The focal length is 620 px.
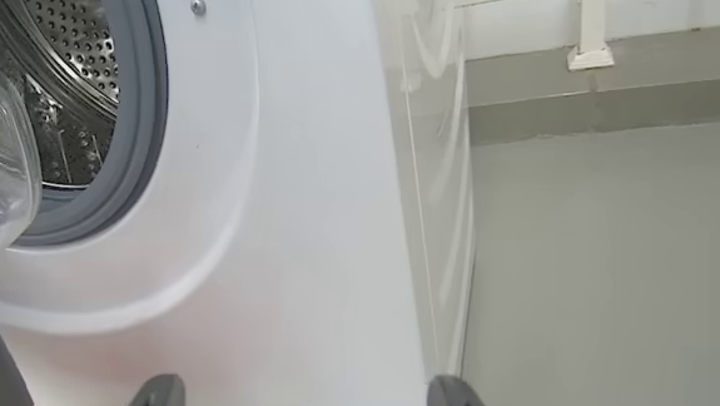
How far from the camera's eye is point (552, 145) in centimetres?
101.9

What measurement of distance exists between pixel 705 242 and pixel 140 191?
638mm

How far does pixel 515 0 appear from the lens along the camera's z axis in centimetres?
103.8

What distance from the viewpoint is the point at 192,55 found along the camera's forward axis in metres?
0.35

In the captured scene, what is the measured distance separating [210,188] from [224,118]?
5.1 centimetres

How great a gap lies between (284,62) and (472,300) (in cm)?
47.2

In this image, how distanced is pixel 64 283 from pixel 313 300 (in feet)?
0.71

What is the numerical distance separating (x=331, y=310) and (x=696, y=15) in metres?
0.94

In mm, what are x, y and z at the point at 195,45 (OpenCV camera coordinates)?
(-90, -86, 344)

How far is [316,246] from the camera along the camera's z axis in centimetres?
37.2

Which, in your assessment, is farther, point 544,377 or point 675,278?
point 675,278

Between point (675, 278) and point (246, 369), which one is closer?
point (246, 369)

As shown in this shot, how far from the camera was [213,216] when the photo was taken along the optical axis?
15.59 inches

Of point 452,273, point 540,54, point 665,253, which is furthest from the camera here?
point 540,54

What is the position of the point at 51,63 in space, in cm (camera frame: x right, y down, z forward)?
(-33.6, -15.4, 66.2)

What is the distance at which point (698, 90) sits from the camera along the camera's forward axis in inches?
37.26

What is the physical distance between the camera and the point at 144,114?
1.205ft

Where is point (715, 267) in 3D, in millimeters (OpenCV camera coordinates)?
(382, 72, 700)

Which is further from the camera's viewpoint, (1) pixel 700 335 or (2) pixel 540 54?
(2) pixel 540 54

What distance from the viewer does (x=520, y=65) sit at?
3.557 feet

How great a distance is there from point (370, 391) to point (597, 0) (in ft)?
2.54

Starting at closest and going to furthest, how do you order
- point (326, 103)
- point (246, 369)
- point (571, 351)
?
point (326, 103)
point (246, 369)
point (571, 351)

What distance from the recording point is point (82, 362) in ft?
1.58
